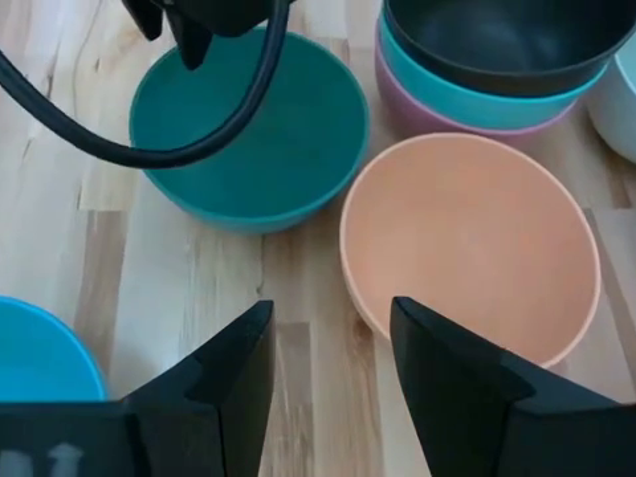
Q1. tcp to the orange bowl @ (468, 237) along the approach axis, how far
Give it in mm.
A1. ~204 mm

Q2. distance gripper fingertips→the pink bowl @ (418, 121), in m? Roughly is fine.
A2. ~0.24 m

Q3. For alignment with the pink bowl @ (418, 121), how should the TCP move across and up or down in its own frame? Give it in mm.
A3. Right by 79 mm, up by 33 mm

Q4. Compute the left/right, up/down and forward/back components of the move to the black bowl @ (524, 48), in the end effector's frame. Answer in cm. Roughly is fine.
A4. Right by 17 cm, up by 8 cm, forward by 27 cm

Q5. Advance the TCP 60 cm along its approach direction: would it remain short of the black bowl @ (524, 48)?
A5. No

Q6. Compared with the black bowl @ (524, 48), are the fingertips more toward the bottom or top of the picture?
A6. Bottom

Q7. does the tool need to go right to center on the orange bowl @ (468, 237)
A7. Yes

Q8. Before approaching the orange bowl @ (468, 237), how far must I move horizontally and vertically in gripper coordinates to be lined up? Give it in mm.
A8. Right by 120 mm, down by 49 mm

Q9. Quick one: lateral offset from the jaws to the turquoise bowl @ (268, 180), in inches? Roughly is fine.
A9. Left by 1 in

